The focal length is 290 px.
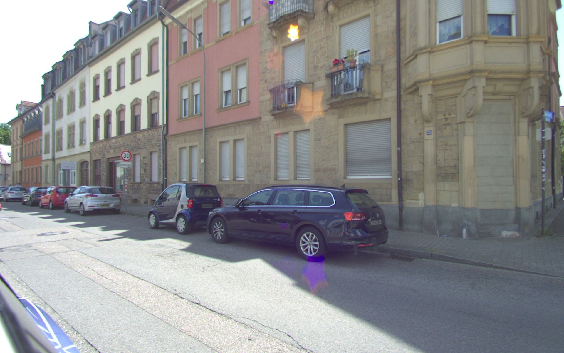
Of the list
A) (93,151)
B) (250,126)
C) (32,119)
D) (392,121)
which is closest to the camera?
(392,121)

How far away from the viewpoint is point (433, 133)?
8077 mm

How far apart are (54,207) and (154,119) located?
8.14 meters

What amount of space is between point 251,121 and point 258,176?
230cm

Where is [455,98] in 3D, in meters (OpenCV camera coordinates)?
(4.75, -1.98, 7.84)

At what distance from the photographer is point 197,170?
1507cm

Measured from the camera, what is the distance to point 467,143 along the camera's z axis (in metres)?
7.54

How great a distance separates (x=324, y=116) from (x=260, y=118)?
3.08 m

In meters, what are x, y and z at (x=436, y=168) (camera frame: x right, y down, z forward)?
(4.36, -0.19, 8.06)

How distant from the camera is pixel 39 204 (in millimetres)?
19799

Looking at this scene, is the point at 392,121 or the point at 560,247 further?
the point at 392,121

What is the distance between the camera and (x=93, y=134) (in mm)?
24420

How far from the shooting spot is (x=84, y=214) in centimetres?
1434

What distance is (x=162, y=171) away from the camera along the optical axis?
678 inches

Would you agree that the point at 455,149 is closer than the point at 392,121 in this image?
Yes

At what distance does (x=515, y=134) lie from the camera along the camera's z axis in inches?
302

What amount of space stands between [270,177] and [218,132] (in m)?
3.96

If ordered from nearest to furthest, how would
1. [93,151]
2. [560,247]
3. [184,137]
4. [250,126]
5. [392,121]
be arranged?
[560,247] < [392,121] < [250,126] < [184,137] < [93,151]

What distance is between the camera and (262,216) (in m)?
6.40

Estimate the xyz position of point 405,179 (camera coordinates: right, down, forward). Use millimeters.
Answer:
(3754, 97, 8583)

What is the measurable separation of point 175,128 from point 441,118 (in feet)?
44.2

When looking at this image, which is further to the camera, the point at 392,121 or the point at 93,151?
the point at 93,151

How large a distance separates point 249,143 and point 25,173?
44053 millimetres
